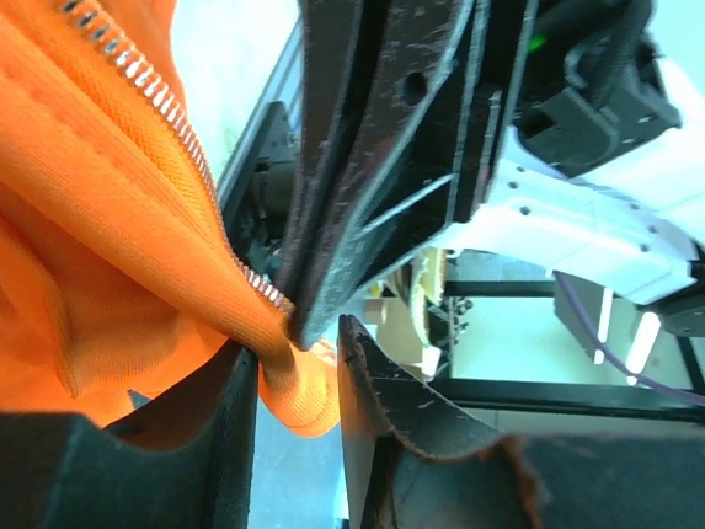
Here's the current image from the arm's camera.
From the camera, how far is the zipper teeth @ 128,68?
9.8 cm.
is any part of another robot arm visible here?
Yes, a white one on the right
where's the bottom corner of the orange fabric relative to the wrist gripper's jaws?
It's between the two black jaws at the bottom of the view.
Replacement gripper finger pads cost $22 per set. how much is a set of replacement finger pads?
$22
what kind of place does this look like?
Indoor robot workspace or lab
